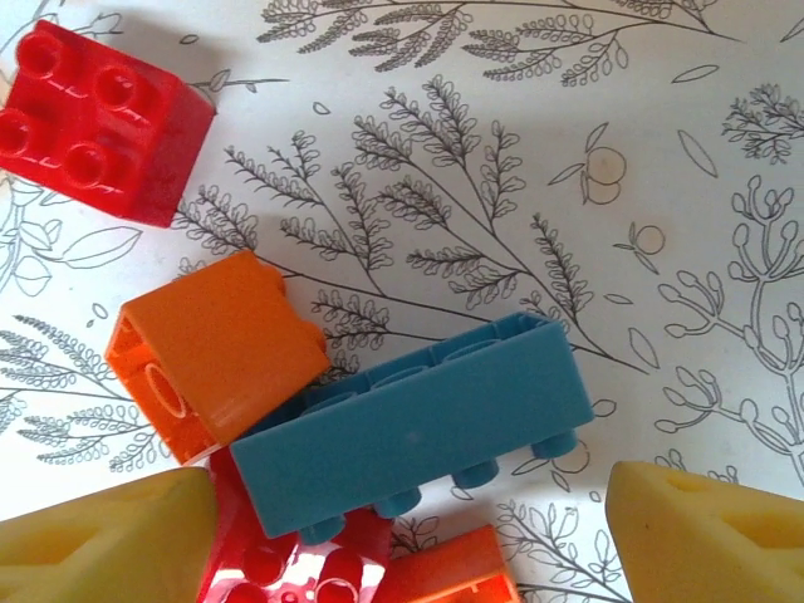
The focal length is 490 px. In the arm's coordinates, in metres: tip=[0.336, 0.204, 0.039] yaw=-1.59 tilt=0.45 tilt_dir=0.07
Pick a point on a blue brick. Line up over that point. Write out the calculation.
Blue brick: at (434, 413)
Where the gripper would land: (412, 488)
Error right in the image ~ 0.004 m
Error up in the image ~ 0.016 m
Image right, in the arm's axes = (cos(yaw), sin(yaw)) = (cos(-1.59), sin(-1.59)) = (-0.019, -1.000)
Image up, in the arm's axes = (-sin(yaw), cos(yaw)) = (1.000, -0.019)
Move = error right * image right + error up * image up = 0.004 * (-0.019, -1.000) + 0.016 * (1.000, -0.019) = (0.016, -0.004) m
Target = tip + move = (0.336, 0.204) + (0.016, -0.004) = (0.352, 0.200) m
Length of the move = sqrt(0.016**2 + (-0.004)**2) = 0.016 m
Lined up already (within 0.02 m)? 0.016 < 0.02, so yes
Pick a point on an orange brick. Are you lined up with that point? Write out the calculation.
Orange brick: at (210, 351)
Where the gripper would land: (412, 488)
Error right in the image ~ -0.039 m
Error up in the image ~ 0.027 m
Image right, in the arm's axes = (cos(yaw), sin(yaw)) = (cos(-1.59), sin(-1.59)) = (-0.019, -1.000)
Image up, in the arm's axes = (-sin(yaw), cos(yaw)) = (1.000, -0.019)
Move = error right * image right + error up * image up = -0.039 * (-0.019, -1.000) + 0.027 * (1.000, -0.019) = (0.028, 0.038) m
Target = tip + move = (0.336, 0.204) + (0.028, 0.038) = (0.364, 0.242) m
Length of the move = sqrt(0.028**2 + 0.038**2) = 0.047 m
Lined up (within 0.02 m)? 0.047 >= 0.02, so no
